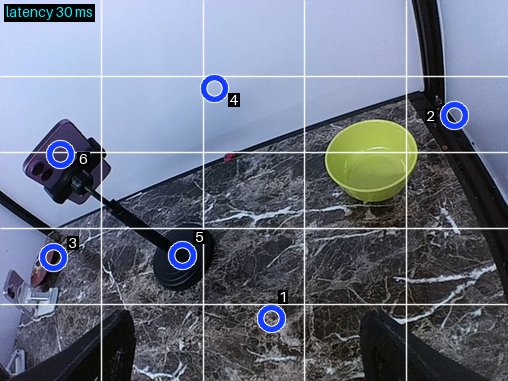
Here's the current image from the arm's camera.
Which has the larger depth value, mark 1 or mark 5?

mark 5

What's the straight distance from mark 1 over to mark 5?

16.8 cm

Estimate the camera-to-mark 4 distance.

42.2 cm

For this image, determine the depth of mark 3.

64.9 cm

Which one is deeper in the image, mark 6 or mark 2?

mark 2

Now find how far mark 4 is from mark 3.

67.6 cm

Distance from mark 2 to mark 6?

57.0 cm

